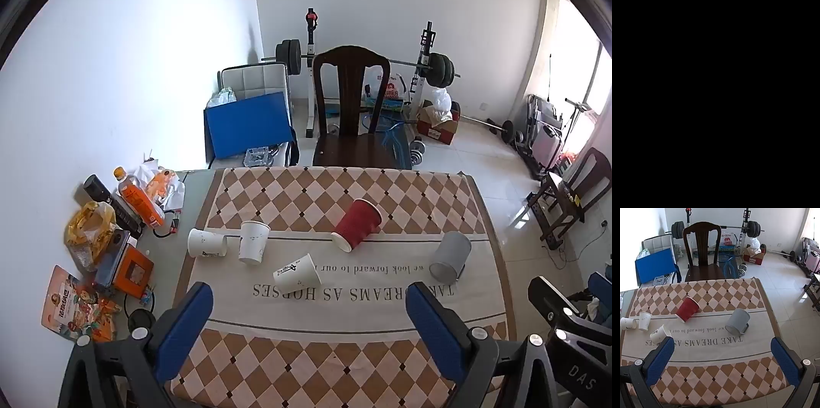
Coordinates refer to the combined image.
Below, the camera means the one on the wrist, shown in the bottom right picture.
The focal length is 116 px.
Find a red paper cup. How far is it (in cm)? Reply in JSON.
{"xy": [687, 311], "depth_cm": 52.7}
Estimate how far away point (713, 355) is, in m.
0.470
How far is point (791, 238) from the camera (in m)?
2.114
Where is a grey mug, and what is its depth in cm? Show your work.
Position in the image: (738, 321)
Opposite edges: (731, 334), (746, 311)
Span in pixels = √((746 − 731)² + (334 − 311)²) = 27 px
True span ≈ 12.3 cm
Depth = focal length × true span / span in pixels = 116 × 12.3 / 27 = 52.8 cm
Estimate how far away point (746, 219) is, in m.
1.562
